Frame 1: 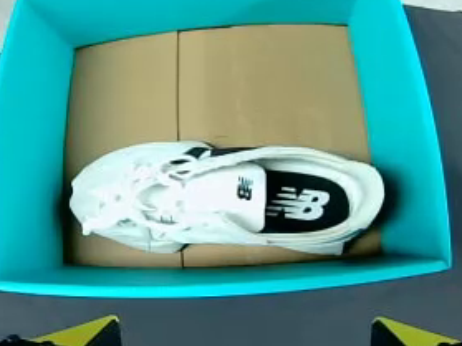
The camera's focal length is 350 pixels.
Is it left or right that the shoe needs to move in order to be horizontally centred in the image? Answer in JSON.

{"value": "right"}

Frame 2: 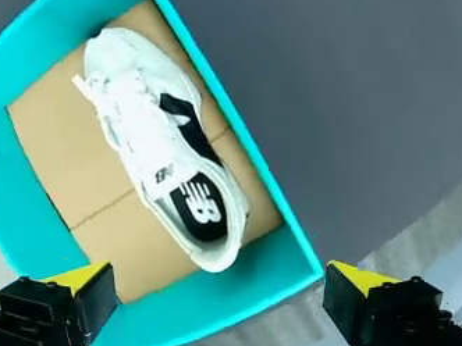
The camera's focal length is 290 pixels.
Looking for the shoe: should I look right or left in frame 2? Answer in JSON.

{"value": "left"}

